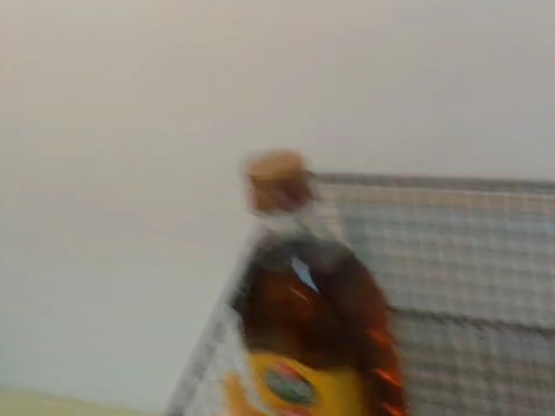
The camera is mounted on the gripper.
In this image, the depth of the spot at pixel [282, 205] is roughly 20.4 inches.
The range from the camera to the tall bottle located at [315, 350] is 20.9 inches.
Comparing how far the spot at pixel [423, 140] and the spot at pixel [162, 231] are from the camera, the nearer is the spot at pixel [423, 140].
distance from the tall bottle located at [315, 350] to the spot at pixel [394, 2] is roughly 8.9 inches
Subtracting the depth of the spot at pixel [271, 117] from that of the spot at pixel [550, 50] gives -5.5 inches.
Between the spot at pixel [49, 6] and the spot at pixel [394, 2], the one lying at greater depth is the spot at pixel [49, 6].
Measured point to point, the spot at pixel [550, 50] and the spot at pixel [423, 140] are 4.3 inches apart.
